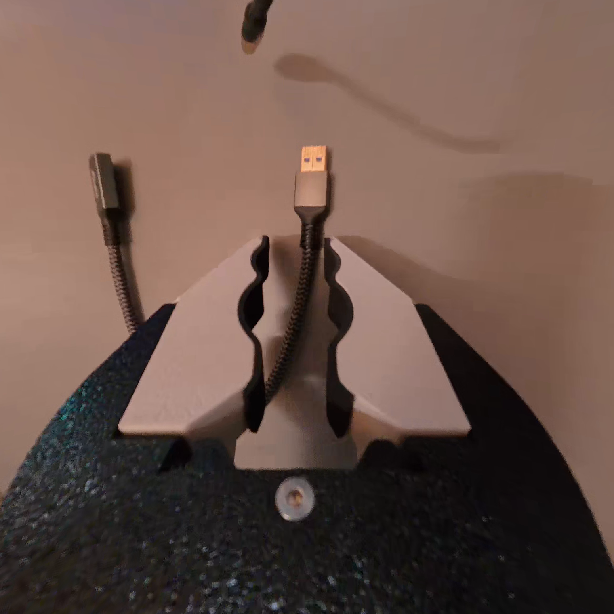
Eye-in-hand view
pixel (452, 365) range from camera	8.0 cm
distant one of pixel (536, 52), pixel (97, 392)	pixel (536, 52)
pixel (335, 305) depth from viewpoint	10.2 cm
lens-to-pixel (317, 272) distance	15.7 cm
distance from camera to pixel (153, 129)	16.3 cm
camera range to pixel (223, 42)	15.3 cm
